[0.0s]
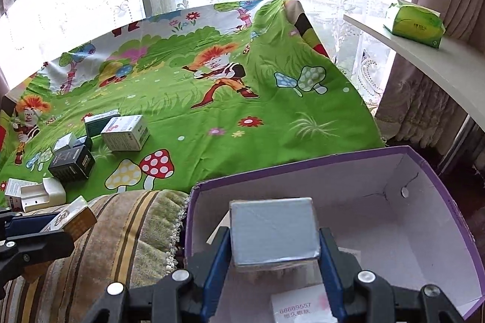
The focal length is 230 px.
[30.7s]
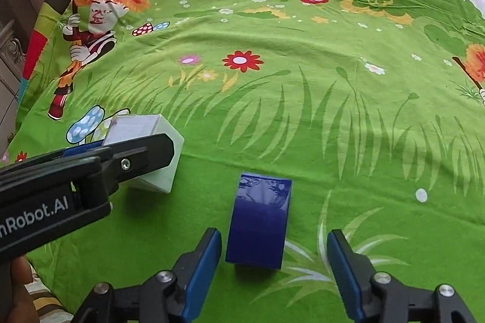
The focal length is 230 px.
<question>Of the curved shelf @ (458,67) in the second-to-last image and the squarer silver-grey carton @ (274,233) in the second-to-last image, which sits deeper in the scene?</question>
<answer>the curved shelf</answer>
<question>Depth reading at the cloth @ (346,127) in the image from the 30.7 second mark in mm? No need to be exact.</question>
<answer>approximately 160 mm</answer>
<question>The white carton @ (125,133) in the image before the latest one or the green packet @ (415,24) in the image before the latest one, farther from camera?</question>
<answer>the green packet</answer>
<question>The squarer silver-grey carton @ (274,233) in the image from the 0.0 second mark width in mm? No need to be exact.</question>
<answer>approximately 43 mm</answer>
